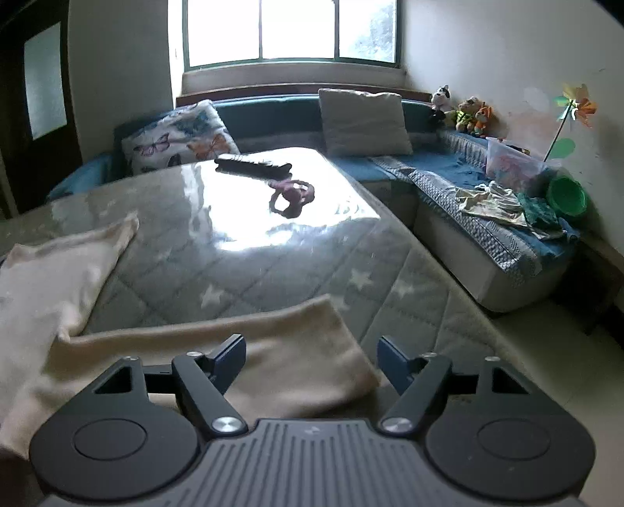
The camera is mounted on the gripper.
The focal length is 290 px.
Operator: If I'm looking through this camera, how far away is the point at (380, 155) in cm? Round it. Don't use digits.
Robot: One hundred sixty-nine centimetres
Operator: Give the depth of the point at (190, 155) relative to the camera. Report lengths in cm. Round it. Don't use digits.
Robot: One hundred thirty-two centimetres
Operator: What's the 3D distance the point at (199, 96) to the point at (101, 460) in cm? Round it. Don't use digits.
Robot: Two hundred thirty-one centimetres
Operator: How far is the point at (380, 155) to the point at (95, 410) in cm? Round it. Don't use digits.
Robot: One hundred eighty-seven centimetres
